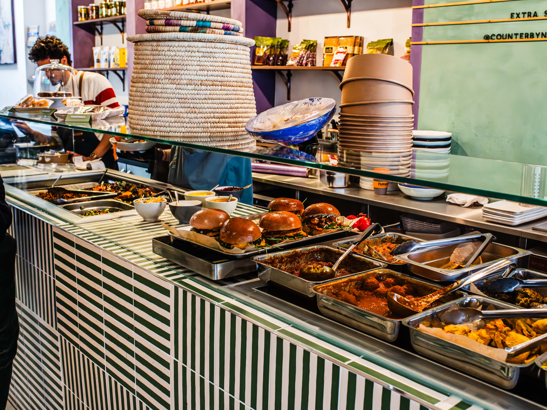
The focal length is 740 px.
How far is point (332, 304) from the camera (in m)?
1.67
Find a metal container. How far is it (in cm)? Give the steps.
Pixel: (276, 246)
Edge pixels: (178, 240), (345, 235)
Span in pixels = sqrt((345 - 178)**2 + (240 - 235)**2) = 167 px
True span ~ 45.5 cm
Distance = focal length * true span / span in pixels = 740 * 45.5 / 167 = 201.6 cm
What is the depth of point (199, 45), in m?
1.95
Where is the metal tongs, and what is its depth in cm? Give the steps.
Pixel: (446, 242)
Edge pixels: (391, 252), (495, 239)
Span in pixels = sqrt((495 - 391)**2 + (252 - 239)**2) = 105 px
True span ~ 26.6 cm
Distance = focal length * true span / span in pixels = 740 * 26.6 / 105 = 187.5 cm
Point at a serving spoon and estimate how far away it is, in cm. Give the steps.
Pixel: (427, 299)
Edge pixels: (390, 310), (513, 262)
Span in pixels = sqrt((513 - 390)**2 + (310 - 262)**2) = 132 px
True span ~ 29.1 cm
Distance = focal length * true span / span in pixels = 740 * 29.1 / 132 = 163.1 cm
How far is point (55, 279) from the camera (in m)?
2.52
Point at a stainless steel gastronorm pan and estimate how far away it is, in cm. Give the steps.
Pixel: (367, 316)
Edge pixels: (318, 307), (466, 295)
Span in pixels = sqrt((466 - 318)**2 + (307 - 295)**2) = 148 px
True span ~ 33.0 cm
Distance = focal length * true span / span in pixels = 740 * 33.0 / 148 = 165.0 cm
